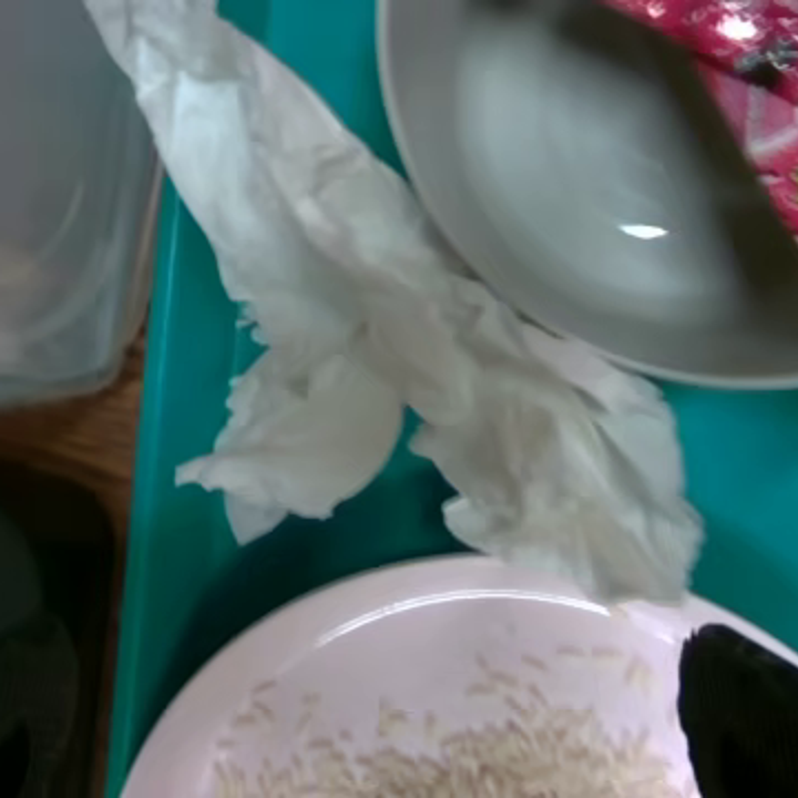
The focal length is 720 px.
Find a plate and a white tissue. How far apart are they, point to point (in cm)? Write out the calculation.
Plate: at (440, 674), depth: about 17.0 cm
White tissue: at (386, 333), depth: about 13.0 cm
Difference across the image: about 7.8 cm
Depth difference = 17.0 - 13.0 = 4.0 cm
Distance = sqrt(difference across the image^2 + depth difference^2) = sqrt(7.8^2 + 4.0^2) = 8.8 cm
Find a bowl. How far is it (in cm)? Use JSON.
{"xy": [584, 176], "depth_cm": 16.2}
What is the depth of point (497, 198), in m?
0.163
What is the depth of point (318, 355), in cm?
13.7
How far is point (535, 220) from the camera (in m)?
0.164
